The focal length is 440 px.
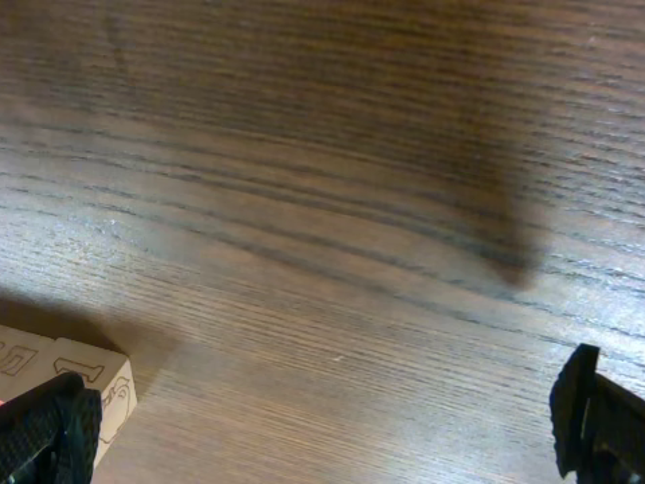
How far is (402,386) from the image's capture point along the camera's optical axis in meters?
0.139

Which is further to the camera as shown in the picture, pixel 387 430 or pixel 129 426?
pixel 129 426

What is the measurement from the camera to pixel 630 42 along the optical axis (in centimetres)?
8.1

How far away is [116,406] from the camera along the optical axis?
0.521 feet

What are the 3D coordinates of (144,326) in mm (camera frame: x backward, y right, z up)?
(-149, -62, -29)

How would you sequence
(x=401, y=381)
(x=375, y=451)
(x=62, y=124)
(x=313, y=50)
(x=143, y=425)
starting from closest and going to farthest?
(x=313, y=50) → (x=62, y=124) → (x=401, y=381) → (x=375, y=451) → (x=143, y=425)

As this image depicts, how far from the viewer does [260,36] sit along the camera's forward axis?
9.2 centimetres

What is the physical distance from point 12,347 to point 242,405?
0.291 ft

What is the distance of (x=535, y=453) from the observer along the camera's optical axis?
5.66 inches

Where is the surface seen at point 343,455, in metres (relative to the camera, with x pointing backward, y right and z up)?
(-0.165, 0.008, -0.080)

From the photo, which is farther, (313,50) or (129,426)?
(129,426)

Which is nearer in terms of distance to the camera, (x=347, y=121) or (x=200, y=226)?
(x=347, y=121)

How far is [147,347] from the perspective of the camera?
0.507 ft

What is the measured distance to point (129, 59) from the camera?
10.0 cm

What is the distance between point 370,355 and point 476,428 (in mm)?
44

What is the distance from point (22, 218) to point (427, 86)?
0.417 feet

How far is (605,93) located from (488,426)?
0.341ft

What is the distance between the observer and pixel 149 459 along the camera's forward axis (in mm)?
197

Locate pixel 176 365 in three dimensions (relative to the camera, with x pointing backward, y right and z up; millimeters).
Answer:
(-156, -53, -45)

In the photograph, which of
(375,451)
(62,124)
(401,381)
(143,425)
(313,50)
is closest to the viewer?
(313,50)

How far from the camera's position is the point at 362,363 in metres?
0.137

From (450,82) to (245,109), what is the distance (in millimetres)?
46

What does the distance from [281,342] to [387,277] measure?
0.043m
